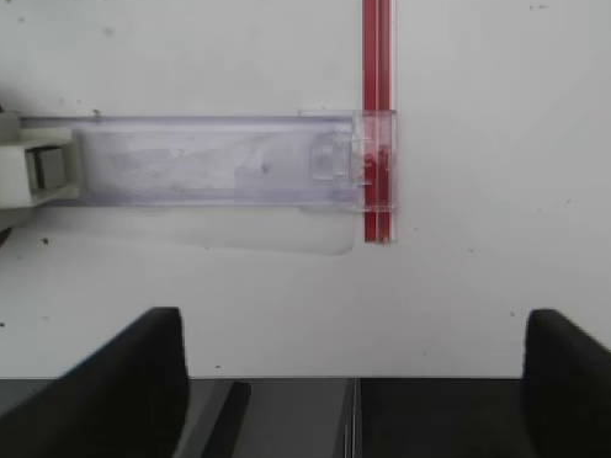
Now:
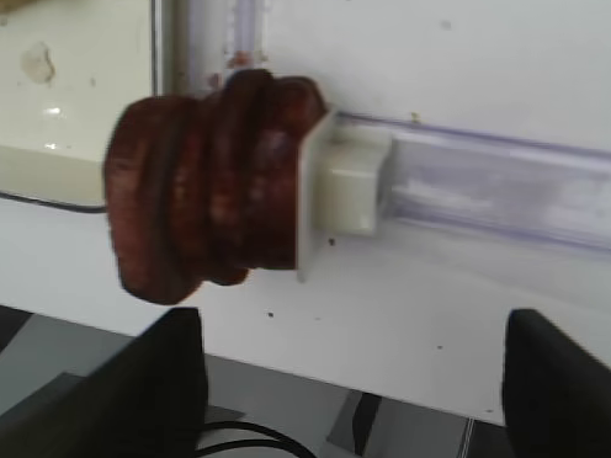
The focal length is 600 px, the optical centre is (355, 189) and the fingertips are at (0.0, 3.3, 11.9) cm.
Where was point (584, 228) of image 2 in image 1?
[252, 183]
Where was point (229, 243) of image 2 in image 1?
out of view
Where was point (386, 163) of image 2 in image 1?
[56, 149]
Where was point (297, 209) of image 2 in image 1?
out of view
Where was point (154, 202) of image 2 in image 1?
out of view
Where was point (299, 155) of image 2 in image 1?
out of view
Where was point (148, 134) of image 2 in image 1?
out of view
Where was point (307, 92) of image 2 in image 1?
out of view
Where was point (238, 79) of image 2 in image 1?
out of view
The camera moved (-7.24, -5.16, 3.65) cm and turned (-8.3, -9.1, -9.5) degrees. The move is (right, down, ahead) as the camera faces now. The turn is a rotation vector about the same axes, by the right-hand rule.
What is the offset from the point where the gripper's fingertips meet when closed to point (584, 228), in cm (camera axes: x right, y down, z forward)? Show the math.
Match in image 1: (252, 183)
Lens distortion: small
With the camera's turn undone = (252, 183) rotated by (8.3, 9.1, 9.5) degrees = (357, 87)
Parallax in x = 357 − 584 = -227 px
Pixels from centre = 357 − 355 = 2 px
Depth = (focal length × move right − pixels from centre × move ahead) ÷ parallax = (600 × (-7.24) − 2 × 3.65) ÷ (-227) = (-4344 − 7.3) ÷ (-227) = -4351.3 ÷ (-227) = 19.2 cm
Right of the camera = (x − centre x) × depth ÷ focal length = (584 − 355) × 19.2 ÷ 600 = 7.3 cm
Down from the camera = (y − centre y) × depth ÷ focal length = (228 − 189) × 19.2 ÷ 600 = 1.2 cm
Offset = (right, down, depth) − fingertips = (7.3, 1.2, 19.2) − (0.0, 3.3, 11.9) = (7.3, -2.1, 7.3) cm
If I closed now, would that point be between the fingertips? no
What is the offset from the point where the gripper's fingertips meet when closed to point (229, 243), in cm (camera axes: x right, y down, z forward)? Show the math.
Match in image 1: out of view, so can't triangulate
Depth ≈ 15.9 cm
Right of the camera = (x − centre x) × depth ÷ focal length = (229 − 355) × 15.9 ÷ 600 = -3.3 cm
Down from the camera = (y − centre y) × depth ÷ focal length = (243 − 189) × 15.9 ÷ 600 = 1.4 cm
Offset = (right, down, depth) − fingertips = (-3.3, 1.4, 15.9) − (0.0, 3.3, 11.9) = (-3.3, -1.9, 4.0) cm
If I closed now, would that point be between the fingertips? no
